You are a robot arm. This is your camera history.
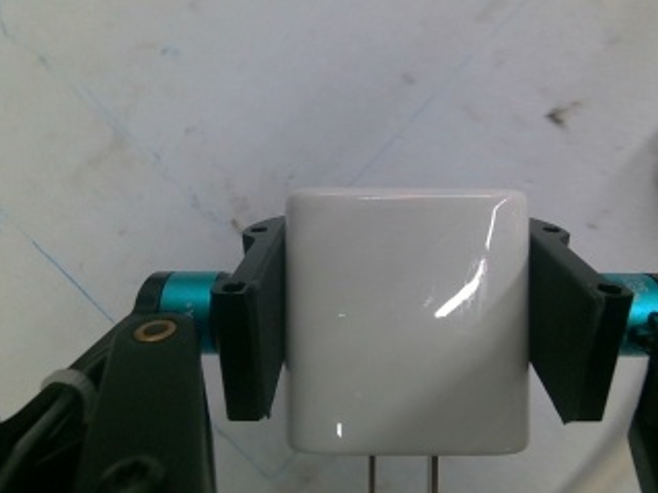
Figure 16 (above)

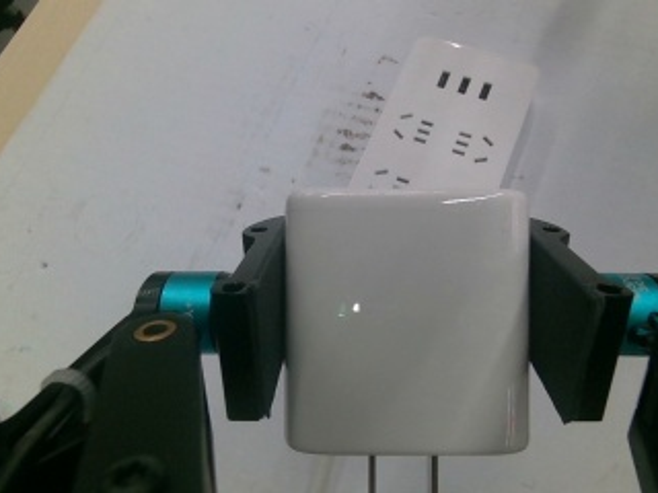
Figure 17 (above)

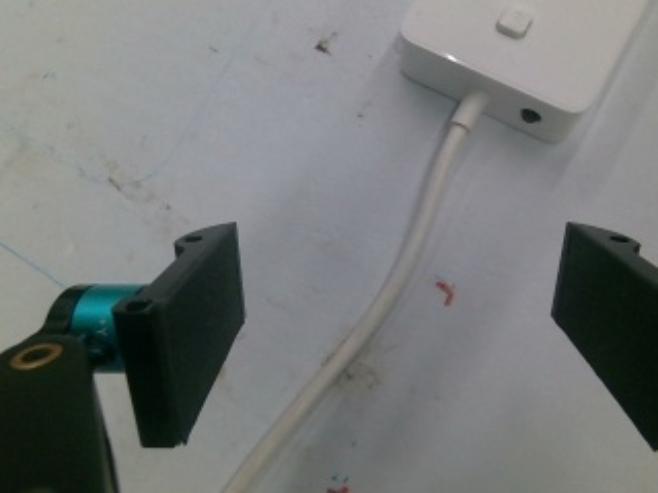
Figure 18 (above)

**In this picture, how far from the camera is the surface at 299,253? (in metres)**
The distance between the lens and the surface at 299,253 is 0.209 m.

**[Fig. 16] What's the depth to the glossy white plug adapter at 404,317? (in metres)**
Looking through the camera, the glossy white plug adapter at 404,317 is about 0.091 m away.

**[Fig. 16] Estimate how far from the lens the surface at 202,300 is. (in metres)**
Seen from the camera, the surface at 202,300 lies at a depth of 0.086 m.

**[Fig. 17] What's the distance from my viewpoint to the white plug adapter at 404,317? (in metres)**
Measured from the camera, the white plug adapter at 404,317 is 0.091 m away.

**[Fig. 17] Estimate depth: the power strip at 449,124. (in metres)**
From the lens, the power strip at 449,124 is about 0.278 m away.

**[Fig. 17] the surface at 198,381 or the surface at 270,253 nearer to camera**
Measured from the camera, the closer of the surface at 198,381 and the surface at 270,253 is the surface at 198,381.

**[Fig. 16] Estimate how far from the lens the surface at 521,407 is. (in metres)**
In camera coordinates, the surface at 521,407 has a depth of 0.089 m.

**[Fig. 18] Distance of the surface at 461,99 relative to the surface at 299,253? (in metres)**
A straight line from the surface at 299,253 to the surface at 461,99 would be 0.104 m long.

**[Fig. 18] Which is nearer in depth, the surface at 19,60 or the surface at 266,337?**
Comparing the surface at 19,60 and the surface at 266,337, the smaller distance from the camera belongs to the surface at 266,337.

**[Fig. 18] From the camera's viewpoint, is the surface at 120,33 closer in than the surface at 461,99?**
no

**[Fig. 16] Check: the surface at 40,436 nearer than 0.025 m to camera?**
no

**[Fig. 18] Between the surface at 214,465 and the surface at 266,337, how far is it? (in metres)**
The 3D distance between the surface at 266,337 and the surface at 214,465 comes to 0.059 m.

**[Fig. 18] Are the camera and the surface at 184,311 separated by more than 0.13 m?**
no

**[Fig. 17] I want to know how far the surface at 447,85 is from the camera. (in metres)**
The surface at 447,85 sits 0.287 m from the camera.

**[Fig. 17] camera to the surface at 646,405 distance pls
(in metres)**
Seen from the camera, the surface at 646,405 lies at a depth of 0.072 m.

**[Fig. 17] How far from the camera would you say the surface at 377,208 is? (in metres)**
The z-distance from the camera to the surface at 377,208 is 0.093 m.

